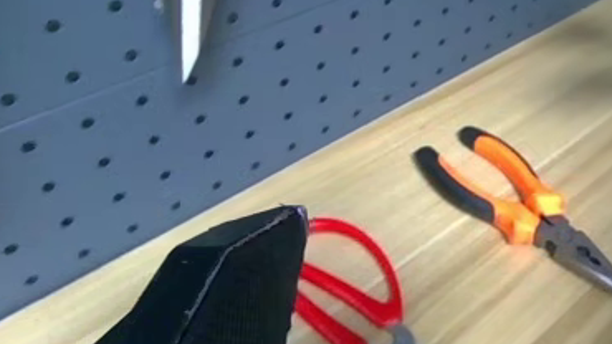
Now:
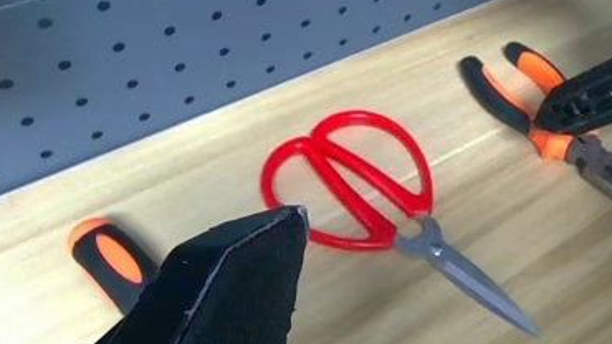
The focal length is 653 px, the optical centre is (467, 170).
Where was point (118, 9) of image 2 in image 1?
[45, 148]
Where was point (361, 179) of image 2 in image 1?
[323, 292]
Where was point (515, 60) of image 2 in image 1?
[470, 144]
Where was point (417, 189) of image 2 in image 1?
[384, 296]
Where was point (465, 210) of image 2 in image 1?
[436, 313]
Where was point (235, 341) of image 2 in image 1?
on the gripper
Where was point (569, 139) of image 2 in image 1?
[536, 222]
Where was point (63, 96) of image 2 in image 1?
out of view
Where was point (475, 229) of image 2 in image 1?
[449, 331]
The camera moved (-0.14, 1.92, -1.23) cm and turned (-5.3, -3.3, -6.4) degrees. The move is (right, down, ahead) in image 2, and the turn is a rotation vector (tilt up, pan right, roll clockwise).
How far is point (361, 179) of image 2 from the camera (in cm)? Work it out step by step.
In image 1: (323, 292)
Lens distortion: small
With the camera's turn undone = (323, 292) rotated by (5.3, 3.3, 6.4) degrees = (354, 215)
Disparity in y = 215 - 179 = 36 px
Pixels from centre = 215 - 170 = 45 px
Depth = (focal length * move down - pixels from centre * move ahead) / disparity = (653 * 1.92 - 45 * (-1.23)) / 36 = (1253.76 - (-55.35)) / 36 = 1309.11 / 36 = 36.4 cm
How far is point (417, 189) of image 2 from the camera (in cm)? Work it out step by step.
In image 1: (384, 296)
Lens distortion: small
With the camera's turn undone = (384, 296) rotated by (5.3, 3.3, 6.4) degrees = (413, 226)
Disparity in y = 226 - 189 = 37 px
Pixels from centre = 226 - 170 = 56 px
Depth = (focal length * move down - pixels from centre * move ahead) / disparity = (653 * 1.92 - 56 * (-1.23)) / 37 = (1253.76 - (-68.88)) / 37 = 1322.64 / 37 = 35.7 cm
